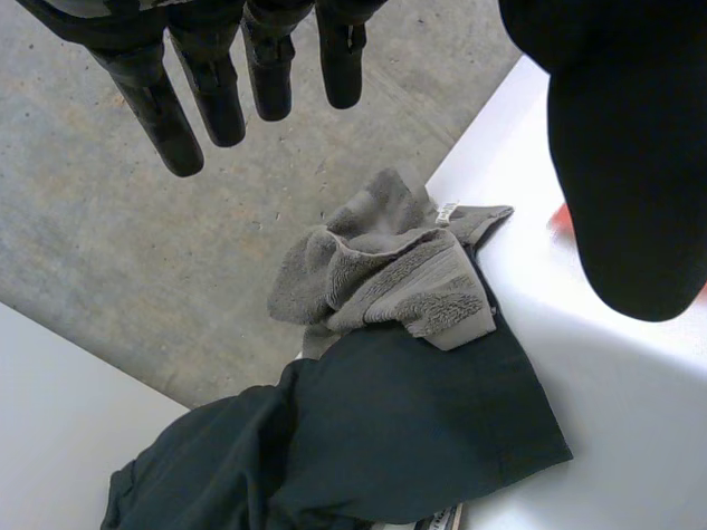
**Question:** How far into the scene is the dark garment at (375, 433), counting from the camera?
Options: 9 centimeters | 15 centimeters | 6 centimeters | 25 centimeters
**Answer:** 25 centimeters

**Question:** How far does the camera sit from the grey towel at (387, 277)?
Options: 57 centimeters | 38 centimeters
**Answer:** 38 centimeters

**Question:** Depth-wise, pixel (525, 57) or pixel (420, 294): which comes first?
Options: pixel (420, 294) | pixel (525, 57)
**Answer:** pixel (420, 294)

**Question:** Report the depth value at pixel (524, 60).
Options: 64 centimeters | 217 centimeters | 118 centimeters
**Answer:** 64 centimeters

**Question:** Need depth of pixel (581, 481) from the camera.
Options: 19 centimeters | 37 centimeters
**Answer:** 19 centimeters

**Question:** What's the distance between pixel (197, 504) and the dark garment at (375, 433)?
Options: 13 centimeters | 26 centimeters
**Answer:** 13 centimeters

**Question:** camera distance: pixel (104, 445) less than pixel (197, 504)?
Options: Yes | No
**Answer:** No

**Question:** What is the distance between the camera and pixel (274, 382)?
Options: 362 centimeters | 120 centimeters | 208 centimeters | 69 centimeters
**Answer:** 69 centimeters

